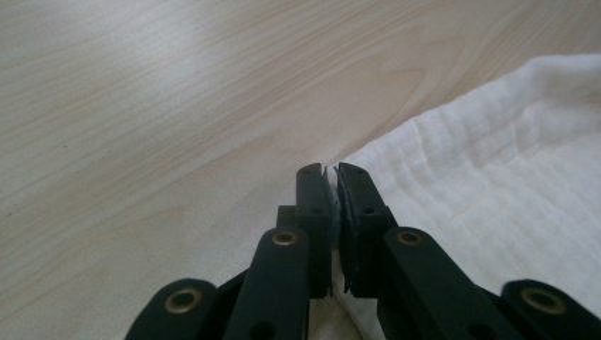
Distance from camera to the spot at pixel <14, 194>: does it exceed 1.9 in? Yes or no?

yes

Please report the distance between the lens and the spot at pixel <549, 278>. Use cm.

Around 9.1 cm.

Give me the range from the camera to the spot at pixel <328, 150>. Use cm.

Its depth is about 13.2 cm.

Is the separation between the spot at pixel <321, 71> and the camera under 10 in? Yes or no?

yes

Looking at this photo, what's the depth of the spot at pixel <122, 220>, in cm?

11.1 cm from the camera.

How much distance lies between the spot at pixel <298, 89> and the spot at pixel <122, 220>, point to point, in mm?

Just about 93 mm.

